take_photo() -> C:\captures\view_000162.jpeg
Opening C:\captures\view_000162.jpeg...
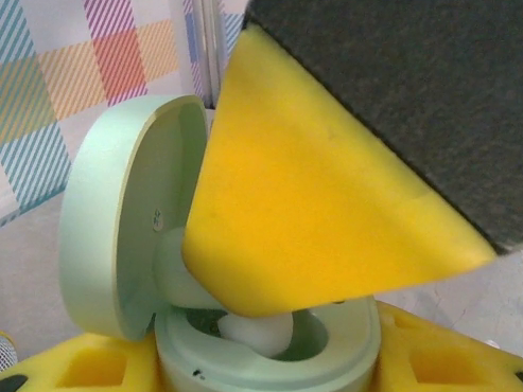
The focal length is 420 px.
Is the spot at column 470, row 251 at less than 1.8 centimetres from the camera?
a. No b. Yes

a

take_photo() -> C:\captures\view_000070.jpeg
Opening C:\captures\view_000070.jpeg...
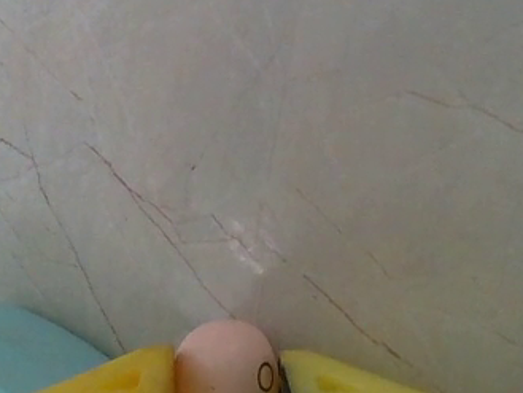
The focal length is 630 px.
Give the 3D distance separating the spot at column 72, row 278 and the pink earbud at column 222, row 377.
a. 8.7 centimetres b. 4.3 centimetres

b

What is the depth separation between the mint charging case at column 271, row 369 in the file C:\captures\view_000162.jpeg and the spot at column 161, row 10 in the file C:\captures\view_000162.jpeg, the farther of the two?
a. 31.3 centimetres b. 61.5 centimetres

b

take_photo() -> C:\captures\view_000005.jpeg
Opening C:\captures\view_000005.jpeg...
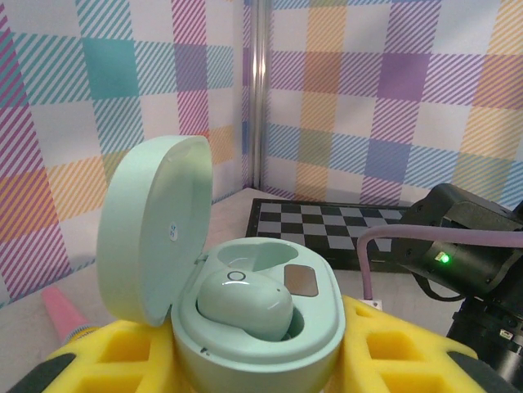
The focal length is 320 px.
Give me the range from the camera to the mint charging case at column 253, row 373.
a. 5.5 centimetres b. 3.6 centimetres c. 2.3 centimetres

a

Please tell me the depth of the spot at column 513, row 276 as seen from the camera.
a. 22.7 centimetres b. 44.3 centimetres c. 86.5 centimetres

a

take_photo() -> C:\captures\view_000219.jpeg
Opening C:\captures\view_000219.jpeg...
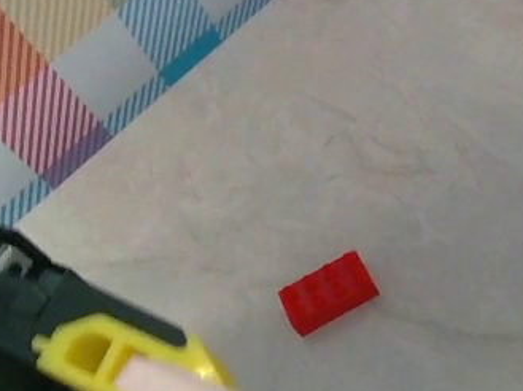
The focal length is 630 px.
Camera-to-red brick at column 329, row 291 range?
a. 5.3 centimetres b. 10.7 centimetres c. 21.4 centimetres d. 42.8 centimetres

d

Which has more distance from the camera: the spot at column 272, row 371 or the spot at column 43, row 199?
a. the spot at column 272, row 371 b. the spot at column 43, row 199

b

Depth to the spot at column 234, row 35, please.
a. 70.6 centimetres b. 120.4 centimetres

a

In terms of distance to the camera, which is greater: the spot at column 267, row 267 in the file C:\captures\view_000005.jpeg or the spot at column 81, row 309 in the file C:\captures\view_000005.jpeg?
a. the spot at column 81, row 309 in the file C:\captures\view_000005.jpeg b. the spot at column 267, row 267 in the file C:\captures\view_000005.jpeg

a

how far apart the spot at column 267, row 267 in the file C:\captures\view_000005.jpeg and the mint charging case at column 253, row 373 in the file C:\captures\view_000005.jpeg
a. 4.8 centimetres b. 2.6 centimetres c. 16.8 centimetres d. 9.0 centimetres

a

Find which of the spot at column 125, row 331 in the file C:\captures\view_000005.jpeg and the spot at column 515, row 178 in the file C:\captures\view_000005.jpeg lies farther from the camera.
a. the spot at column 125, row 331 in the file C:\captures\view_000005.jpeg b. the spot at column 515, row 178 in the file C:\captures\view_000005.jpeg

b

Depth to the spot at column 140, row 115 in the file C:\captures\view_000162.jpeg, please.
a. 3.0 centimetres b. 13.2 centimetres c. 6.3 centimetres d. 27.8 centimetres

c

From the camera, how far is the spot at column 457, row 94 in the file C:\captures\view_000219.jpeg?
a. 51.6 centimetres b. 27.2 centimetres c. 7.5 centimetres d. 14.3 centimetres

a

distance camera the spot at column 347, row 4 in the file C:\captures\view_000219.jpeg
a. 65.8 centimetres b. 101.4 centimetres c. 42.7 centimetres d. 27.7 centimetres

a

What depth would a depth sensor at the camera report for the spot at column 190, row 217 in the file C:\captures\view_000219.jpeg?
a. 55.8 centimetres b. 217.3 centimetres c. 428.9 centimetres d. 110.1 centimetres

a

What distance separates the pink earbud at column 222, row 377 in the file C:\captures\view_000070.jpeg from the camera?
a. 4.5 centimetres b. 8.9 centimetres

b

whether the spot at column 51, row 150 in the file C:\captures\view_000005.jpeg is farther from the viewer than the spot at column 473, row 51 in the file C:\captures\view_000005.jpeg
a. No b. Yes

a

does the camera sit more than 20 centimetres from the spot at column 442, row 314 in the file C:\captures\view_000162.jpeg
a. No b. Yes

b

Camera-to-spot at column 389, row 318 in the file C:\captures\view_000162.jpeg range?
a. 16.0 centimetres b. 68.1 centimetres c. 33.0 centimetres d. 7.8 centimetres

d

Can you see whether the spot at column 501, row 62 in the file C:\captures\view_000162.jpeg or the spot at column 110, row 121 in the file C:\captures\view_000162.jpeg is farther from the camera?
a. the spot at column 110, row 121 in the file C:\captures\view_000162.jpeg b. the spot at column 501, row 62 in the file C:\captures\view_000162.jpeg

a

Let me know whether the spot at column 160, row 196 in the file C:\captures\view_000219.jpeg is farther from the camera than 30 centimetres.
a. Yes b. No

a

